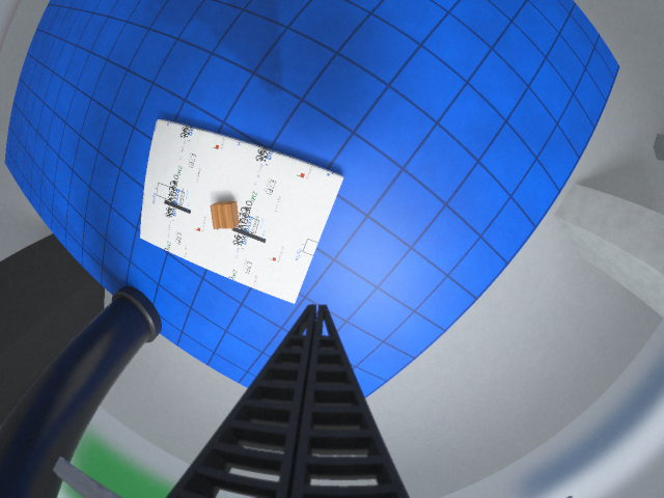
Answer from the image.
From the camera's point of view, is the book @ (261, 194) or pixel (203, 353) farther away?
pixel (203, 353)
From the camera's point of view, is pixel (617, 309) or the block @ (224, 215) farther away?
pixel (617, 309)
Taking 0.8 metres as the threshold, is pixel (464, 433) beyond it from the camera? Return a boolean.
true
